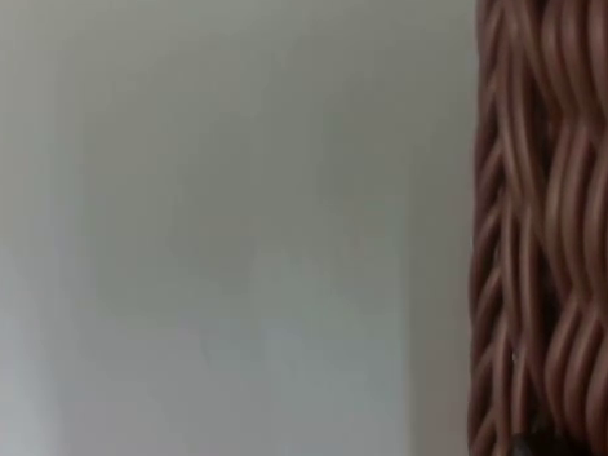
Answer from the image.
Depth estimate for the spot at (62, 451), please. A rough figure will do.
7 in
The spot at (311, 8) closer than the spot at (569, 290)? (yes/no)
no
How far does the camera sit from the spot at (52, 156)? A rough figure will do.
7 in
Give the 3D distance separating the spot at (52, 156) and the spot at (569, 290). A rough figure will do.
4 in
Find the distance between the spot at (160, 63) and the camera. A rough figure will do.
7 in
